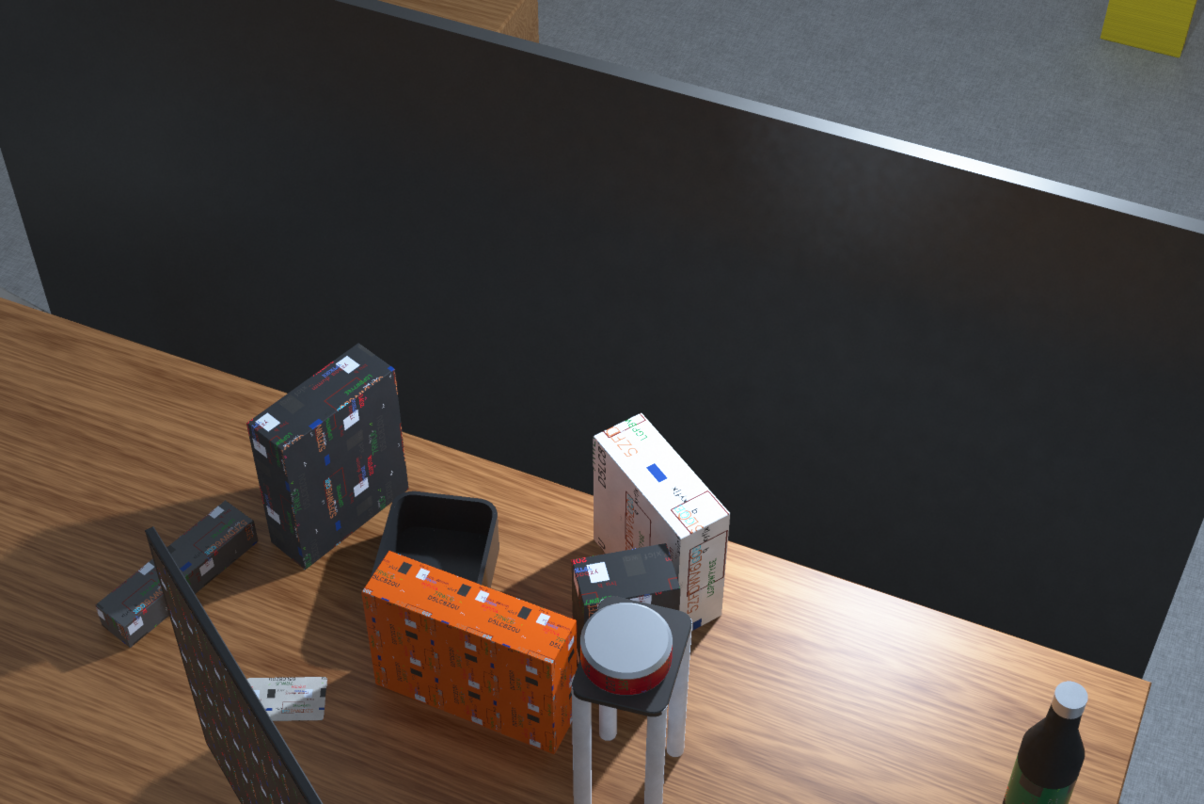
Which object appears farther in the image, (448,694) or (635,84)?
(635,84)

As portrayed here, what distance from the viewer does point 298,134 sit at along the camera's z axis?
2392 millimetres

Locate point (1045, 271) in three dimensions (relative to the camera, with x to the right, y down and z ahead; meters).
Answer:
(0.486, -0.143, 2.052)

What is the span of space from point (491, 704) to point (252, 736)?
0.438 meters

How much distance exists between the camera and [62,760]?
6.348 feet

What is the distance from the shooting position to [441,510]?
6.924 feet

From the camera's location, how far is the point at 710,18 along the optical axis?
13.002 feet

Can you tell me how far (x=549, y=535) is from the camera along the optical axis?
2134 millimetres

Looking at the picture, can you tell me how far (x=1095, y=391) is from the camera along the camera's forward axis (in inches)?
84.47

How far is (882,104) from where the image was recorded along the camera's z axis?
3772 mm

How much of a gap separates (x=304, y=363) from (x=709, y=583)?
95.6 cm

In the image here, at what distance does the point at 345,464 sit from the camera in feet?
6.728

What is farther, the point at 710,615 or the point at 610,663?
the point at 710,615

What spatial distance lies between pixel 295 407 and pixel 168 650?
30.2cm

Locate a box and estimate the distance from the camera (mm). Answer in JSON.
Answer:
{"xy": [329, 455], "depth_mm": 2018}

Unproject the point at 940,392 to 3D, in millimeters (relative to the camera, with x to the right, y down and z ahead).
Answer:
(406, -12, 2248)

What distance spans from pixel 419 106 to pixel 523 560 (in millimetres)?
575

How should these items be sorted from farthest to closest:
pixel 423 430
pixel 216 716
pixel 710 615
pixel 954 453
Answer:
pixel 423 430 → pixel 954 453 → pixel 710 615 → pixel 216 716
